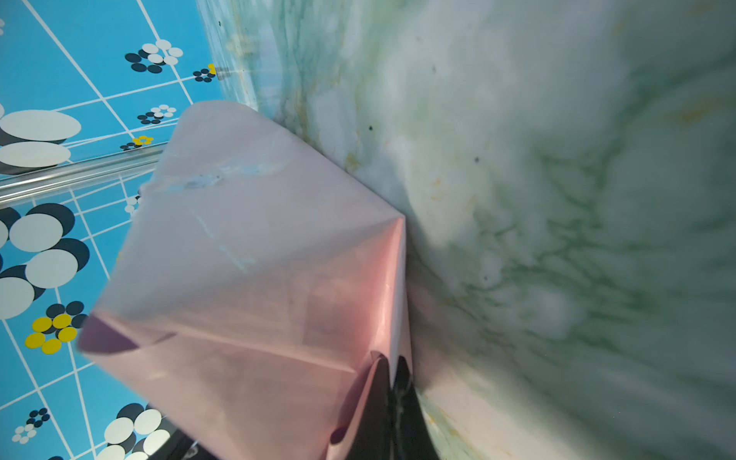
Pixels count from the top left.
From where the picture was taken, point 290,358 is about eighty-one millimetres away.
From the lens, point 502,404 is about eighty-six millimetres away.
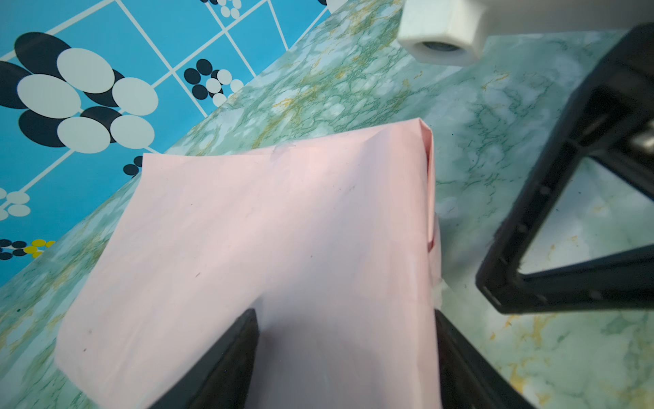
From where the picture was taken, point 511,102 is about one hundred ninety-eight millimetres away.
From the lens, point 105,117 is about three hundred sixty-three millimetres away.
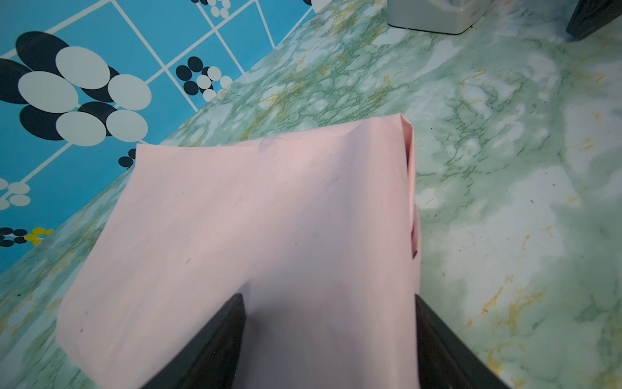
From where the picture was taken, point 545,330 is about one hundred twelve millimetres away.
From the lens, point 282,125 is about two hundred eighty-five millimetres away.
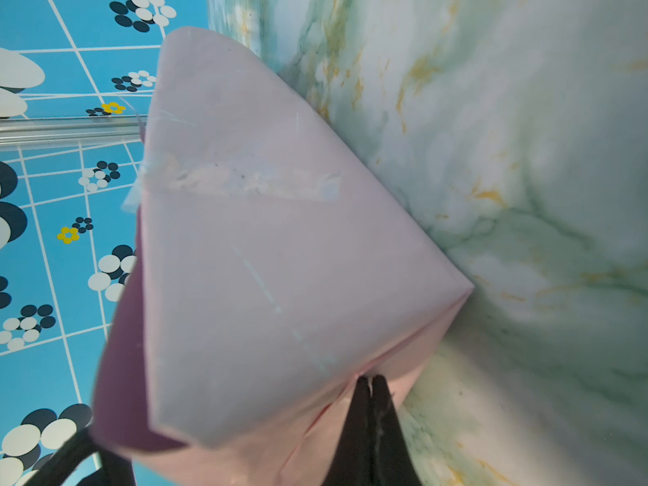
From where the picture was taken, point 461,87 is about sixty-eight millimetres away.
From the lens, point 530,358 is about sixty-seven millimetres away.
